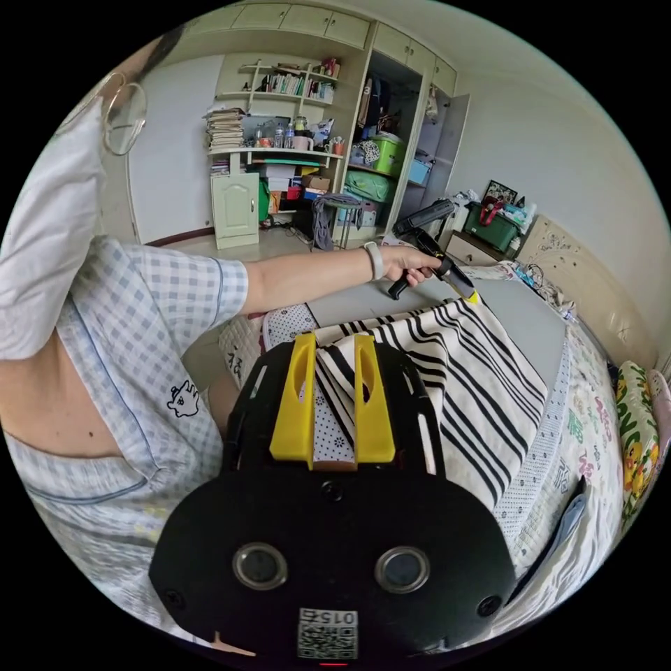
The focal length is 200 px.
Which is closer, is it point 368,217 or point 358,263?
point 358,263

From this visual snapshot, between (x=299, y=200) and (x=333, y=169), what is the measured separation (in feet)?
1.961

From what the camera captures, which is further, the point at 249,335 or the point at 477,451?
the point at 249,335

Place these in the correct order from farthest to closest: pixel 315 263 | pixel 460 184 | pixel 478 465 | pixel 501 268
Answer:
pixel 460 184
pixel 501 268
pixel 315 263
pixel 478 465

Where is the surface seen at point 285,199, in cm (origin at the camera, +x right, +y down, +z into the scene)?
(-61.5, -180.2, 212.7)

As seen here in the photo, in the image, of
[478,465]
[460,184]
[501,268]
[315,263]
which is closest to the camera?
[478,465]

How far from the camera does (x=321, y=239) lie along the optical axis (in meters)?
2.036

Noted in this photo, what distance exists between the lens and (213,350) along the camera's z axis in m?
1.054

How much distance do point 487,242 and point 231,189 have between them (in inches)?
110.09

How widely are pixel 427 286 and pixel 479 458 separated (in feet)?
1.520

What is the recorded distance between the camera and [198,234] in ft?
6.912

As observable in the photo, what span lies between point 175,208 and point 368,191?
98.94 inches

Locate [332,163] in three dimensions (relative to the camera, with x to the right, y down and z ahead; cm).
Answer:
(-1.2, -204.8, 176.6)

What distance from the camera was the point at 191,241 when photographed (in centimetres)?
200.0

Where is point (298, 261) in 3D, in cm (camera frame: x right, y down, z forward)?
(-5.9, -13.3, 31.7)

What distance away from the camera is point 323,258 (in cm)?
32.8

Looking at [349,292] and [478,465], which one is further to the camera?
[349,292]

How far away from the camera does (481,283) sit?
0.743m

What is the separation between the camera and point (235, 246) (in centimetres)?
195.4

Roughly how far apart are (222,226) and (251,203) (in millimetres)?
388

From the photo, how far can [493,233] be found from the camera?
1567 millimetres

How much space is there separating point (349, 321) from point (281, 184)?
2.468 m

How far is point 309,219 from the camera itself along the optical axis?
6.997 ft
